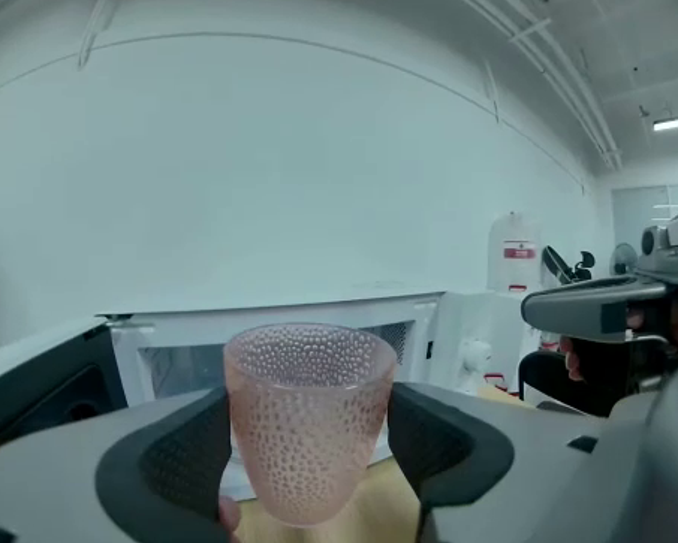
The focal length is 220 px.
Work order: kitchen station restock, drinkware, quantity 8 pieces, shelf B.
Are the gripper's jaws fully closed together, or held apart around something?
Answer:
Held apart around something
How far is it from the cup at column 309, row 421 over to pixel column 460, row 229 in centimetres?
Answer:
roughly 141.9 cm
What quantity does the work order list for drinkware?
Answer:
8 pieces
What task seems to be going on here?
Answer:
A cup is being moved into or out of an open microwave.
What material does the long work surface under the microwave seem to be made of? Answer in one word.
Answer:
Wood
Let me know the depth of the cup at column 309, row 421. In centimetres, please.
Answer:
roughly 5.8 cm
